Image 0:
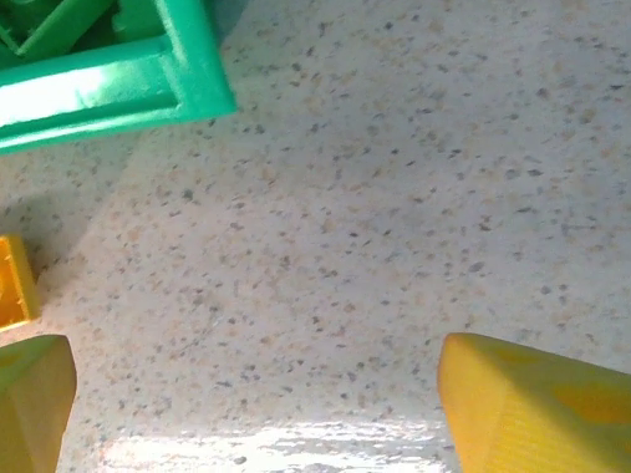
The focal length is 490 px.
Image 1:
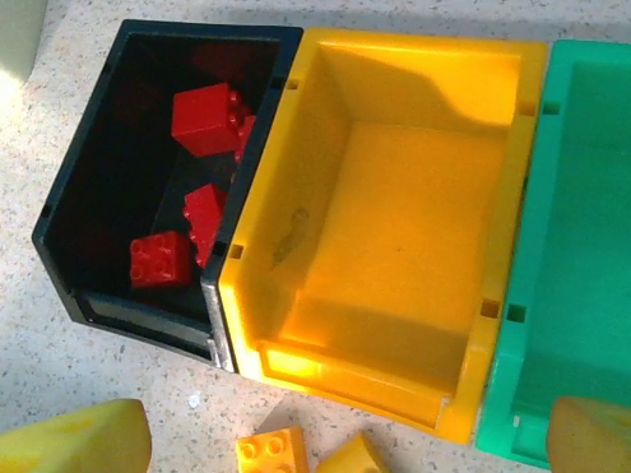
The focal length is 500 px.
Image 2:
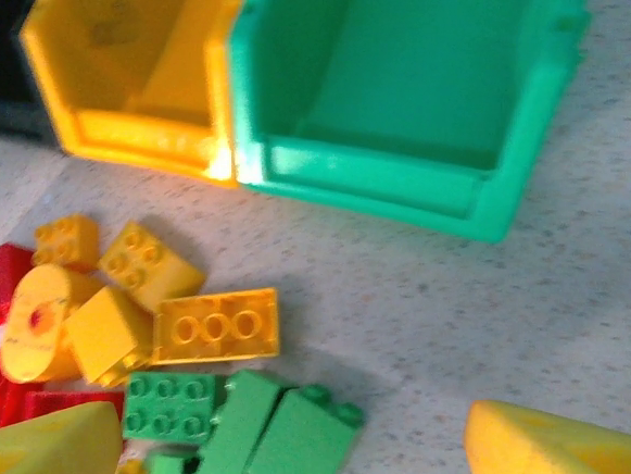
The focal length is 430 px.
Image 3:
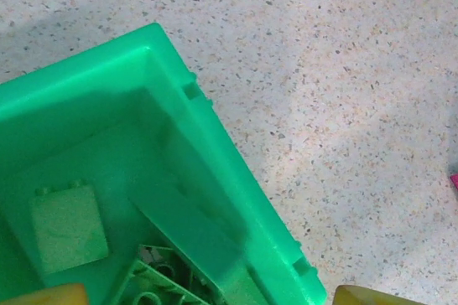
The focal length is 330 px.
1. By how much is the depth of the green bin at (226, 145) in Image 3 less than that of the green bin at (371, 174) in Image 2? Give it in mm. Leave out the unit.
38
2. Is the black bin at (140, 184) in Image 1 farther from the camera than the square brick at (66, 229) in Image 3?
yep
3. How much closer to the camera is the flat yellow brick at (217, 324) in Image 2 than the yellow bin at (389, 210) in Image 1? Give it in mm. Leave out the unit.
91
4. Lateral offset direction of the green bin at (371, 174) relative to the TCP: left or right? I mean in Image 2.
right
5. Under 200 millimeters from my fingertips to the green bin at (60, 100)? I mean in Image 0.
yep
